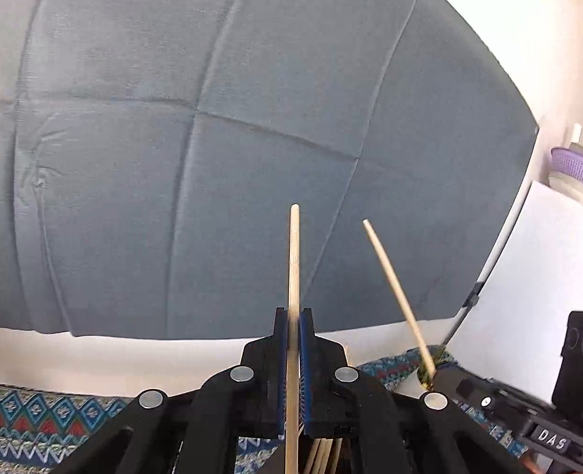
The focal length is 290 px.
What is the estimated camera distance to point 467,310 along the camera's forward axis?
787mm

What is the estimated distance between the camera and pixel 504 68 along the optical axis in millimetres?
392

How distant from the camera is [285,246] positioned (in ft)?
1.225

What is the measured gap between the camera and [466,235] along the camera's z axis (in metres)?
0.568

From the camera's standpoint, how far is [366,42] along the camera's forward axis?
0.284 meters

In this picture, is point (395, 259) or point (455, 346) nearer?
point (395, 259)

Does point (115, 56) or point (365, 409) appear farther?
point (115, 56)

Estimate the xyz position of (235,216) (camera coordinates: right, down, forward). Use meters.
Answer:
(-0.063, -0.024, 0.324)

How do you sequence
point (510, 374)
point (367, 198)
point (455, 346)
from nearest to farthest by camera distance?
point (367, 198) → point (510, 374) → point (455, 346)

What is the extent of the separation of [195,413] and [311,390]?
0.108 feet

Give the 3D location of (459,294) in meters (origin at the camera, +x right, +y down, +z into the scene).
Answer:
(0.462, 0.154, 0.696)

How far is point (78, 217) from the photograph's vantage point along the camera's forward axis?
0.246 metres

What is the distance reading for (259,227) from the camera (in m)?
0.344

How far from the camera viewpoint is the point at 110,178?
24.6cm

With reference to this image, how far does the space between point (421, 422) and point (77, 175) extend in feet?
1.045

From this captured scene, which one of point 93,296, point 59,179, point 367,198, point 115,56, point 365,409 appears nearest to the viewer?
point 365,409

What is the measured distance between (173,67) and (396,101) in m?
0.276

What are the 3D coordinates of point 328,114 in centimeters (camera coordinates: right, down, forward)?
(4.3, -14.0, 31.2)

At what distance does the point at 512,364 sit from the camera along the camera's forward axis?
61.6 cm

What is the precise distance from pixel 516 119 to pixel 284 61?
0.567 meters

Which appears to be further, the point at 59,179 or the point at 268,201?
the point at 268,201

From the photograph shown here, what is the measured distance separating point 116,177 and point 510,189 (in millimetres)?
814

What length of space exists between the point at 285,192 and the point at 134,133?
0.593 ft
